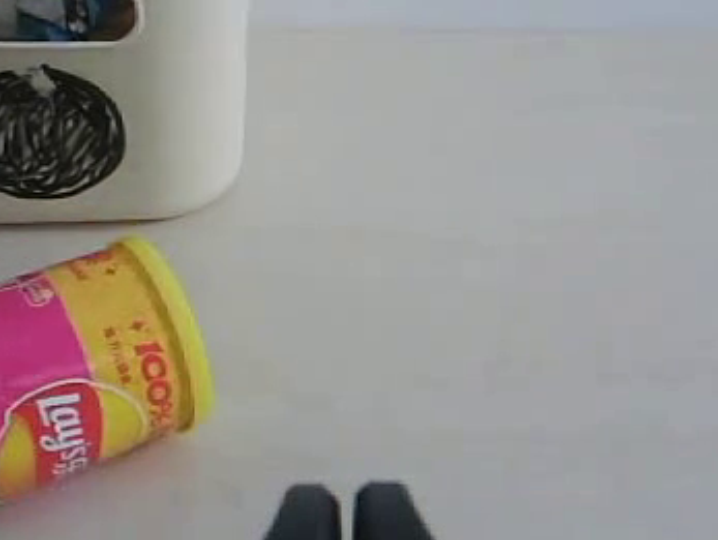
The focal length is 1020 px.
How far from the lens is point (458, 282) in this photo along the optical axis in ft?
1.452

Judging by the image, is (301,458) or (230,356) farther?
(230,356)

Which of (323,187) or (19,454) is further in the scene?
(323,187)

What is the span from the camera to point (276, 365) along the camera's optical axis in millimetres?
393

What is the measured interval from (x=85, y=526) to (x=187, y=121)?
7.44 inches

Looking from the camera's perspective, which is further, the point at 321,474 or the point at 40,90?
the point at 40,90

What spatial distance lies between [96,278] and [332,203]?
6.84 inches

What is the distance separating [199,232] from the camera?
0.468 meters

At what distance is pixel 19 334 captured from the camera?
0.317m

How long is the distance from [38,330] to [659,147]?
358 millimetres

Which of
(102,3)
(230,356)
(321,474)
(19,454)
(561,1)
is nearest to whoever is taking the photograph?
(19,454)

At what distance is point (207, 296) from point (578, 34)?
0.358 metres

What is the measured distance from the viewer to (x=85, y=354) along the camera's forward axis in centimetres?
32.0

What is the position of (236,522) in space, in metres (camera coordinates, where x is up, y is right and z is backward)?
(-0.082, -0.039, -0.330)

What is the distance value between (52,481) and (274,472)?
0.236ft

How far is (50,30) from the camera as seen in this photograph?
0.457 metres

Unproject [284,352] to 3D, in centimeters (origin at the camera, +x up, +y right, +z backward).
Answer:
(-3.3, -2.9, -40.0)

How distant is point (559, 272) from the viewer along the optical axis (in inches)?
17.76

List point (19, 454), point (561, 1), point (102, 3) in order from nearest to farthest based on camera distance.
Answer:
point (19, 454) < point (102, 3) < point (561, 1)

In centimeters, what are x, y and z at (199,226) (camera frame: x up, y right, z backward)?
(2.0, -7.4, -47.1)

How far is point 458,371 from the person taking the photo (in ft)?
1.294

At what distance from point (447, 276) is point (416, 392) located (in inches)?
3.04

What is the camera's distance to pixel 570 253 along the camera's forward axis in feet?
1.520
